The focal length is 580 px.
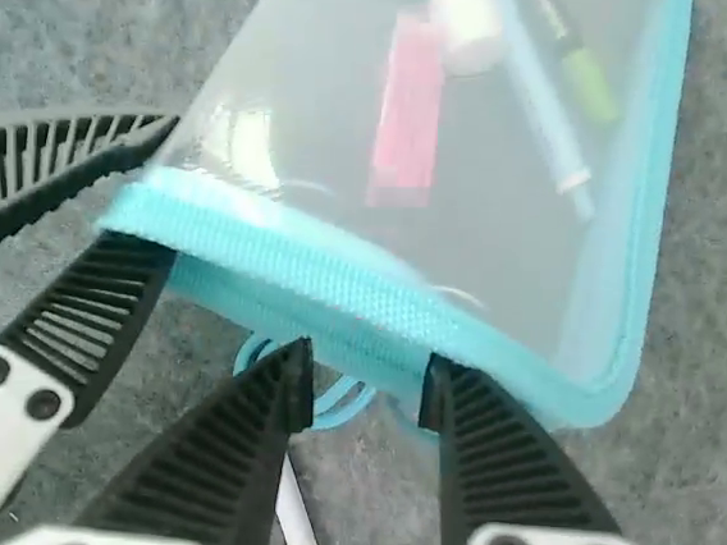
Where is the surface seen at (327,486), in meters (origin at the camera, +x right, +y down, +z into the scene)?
(-0.016, 0.095, 0.257)

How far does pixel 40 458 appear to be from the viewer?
252 millimetres

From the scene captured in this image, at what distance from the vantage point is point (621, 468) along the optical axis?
260 mm

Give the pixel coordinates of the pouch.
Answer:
[460, 179]

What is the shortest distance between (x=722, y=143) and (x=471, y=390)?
20.2cm

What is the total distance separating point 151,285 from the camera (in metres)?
0.144

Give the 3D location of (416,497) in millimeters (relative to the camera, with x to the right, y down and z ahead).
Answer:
(24, 100, 259)

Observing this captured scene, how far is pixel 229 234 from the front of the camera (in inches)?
5.44

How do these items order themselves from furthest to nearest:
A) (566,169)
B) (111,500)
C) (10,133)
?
1. (566,169)
2. (10,133)
3. (111,500)

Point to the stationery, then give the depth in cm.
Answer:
[408,96], 21.5 cm

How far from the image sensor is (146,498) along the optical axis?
8.2cm

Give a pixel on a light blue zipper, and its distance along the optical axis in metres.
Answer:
(310, 283), 0.124 metres

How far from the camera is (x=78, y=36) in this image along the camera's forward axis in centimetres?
22.6

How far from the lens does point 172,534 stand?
7.9 centimetres

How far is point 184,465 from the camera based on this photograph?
0.089 metres

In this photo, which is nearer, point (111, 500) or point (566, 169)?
point (111, 500)

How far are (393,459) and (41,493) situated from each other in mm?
154

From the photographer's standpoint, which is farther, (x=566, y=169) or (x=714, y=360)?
(x=714, y=360)

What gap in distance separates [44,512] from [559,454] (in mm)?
247

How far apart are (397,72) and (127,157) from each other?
10.7 cm
